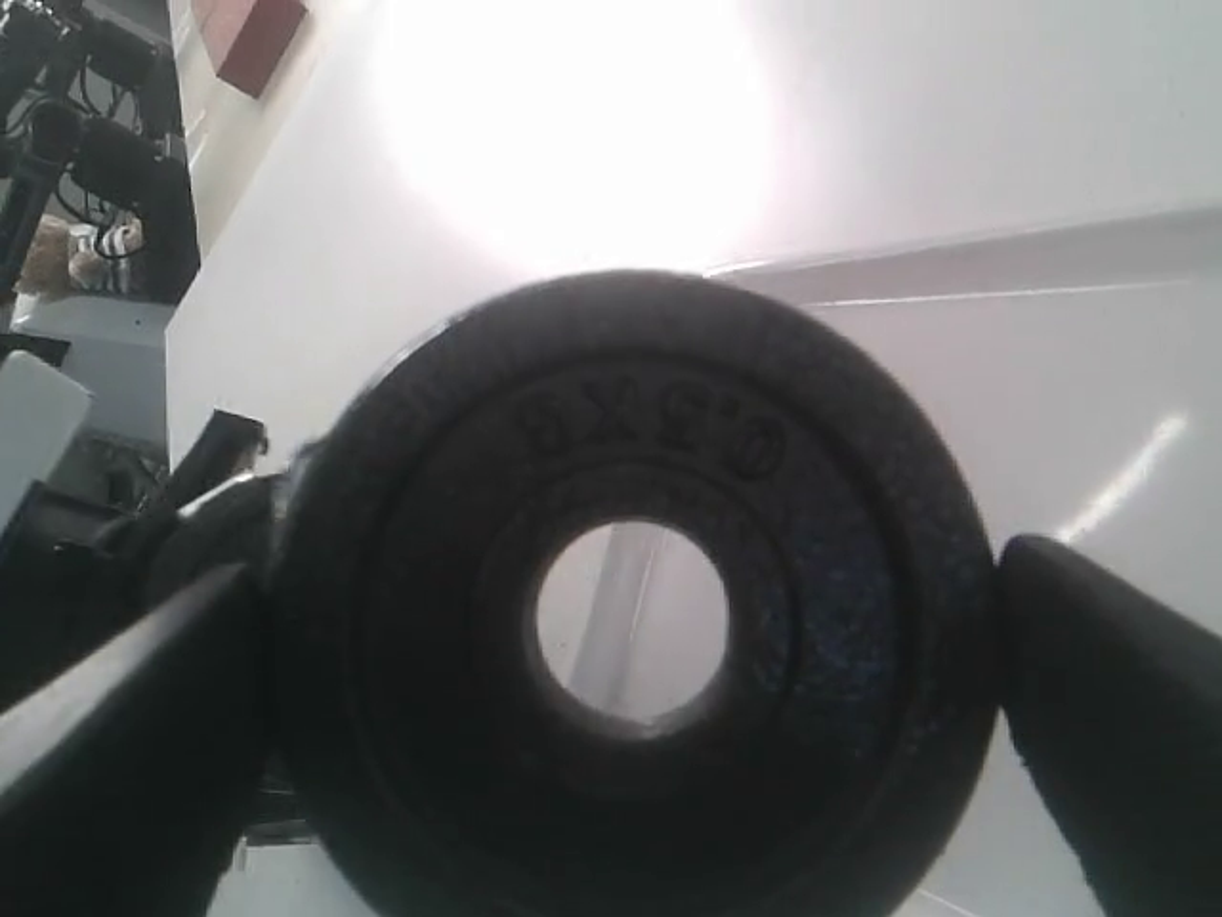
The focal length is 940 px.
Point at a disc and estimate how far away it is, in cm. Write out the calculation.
Position in the image: (694, 405)
Opposite edges: (275, 595), (988, 595)
Span in the image = 988 - 275 = 713 px
Actual span ~ 7.7 cm
Distance from the camera = focal length * actual span / span in the image = 940 * 7.7 / 713 = 10.2 cm
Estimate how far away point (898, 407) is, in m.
0.10
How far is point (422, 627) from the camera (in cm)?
10.3
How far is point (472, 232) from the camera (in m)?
0.56
